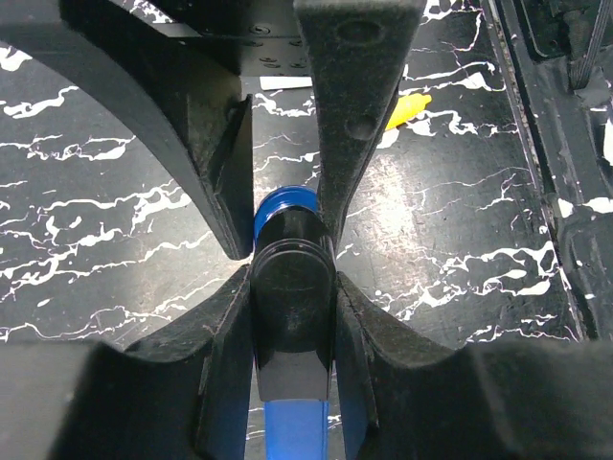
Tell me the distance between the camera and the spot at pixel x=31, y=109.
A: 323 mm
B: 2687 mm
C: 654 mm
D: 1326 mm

A

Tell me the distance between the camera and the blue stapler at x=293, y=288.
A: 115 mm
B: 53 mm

A

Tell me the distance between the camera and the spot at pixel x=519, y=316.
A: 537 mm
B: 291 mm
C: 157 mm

B

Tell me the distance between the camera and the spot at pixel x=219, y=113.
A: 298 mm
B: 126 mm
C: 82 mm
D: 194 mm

B

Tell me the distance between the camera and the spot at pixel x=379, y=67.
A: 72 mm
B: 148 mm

A

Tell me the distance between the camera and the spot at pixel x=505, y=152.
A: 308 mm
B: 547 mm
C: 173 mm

A

